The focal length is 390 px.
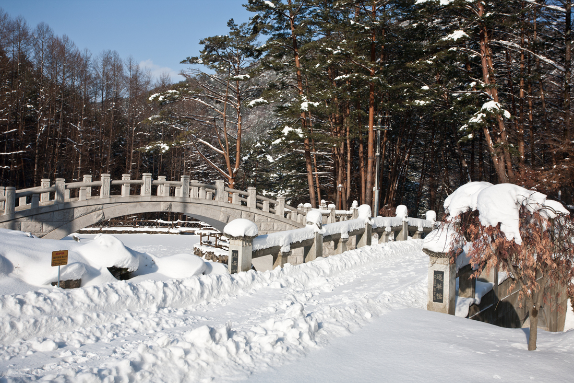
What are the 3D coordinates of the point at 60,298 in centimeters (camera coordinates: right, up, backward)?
(-323, -153, -555)

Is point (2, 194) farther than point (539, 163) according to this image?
No

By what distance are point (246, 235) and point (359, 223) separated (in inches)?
254

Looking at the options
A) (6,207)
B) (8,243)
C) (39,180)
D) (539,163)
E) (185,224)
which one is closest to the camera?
(8,243)

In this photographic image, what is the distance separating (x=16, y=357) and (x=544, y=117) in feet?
72.0

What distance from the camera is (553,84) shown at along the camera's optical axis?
20.4 meters

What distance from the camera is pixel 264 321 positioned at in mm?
6020

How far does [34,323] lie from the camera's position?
4984 mm

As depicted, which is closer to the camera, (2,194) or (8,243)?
(8,243)

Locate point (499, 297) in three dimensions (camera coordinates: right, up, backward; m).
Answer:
(5.81, -2.89, -10.61)

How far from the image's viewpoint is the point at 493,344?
5555mm

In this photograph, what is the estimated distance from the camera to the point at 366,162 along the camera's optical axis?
28.9m

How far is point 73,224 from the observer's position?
15891mm

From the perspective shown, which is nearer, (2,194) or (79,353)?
(79,353)

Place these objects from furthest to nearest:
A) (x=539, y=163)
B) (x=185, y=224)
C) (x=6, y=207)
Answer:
(x=185, y=224)
(x=539, y=163)
(x=6, y=207)

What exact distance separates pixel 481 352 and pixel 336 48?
62.5ft

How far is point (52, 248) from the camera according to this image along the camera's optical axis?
276 inches

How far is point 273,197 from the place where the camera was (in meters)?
35.7

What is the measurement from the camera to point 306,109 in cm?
2172

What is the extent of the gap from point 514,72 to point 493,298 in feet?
52.5

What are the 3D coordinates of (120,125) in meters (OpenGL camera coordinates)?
(-14.95, 5.96, -34.94)

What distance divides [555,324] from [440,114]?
12505mm

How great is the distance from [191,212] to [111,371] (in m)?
15.3
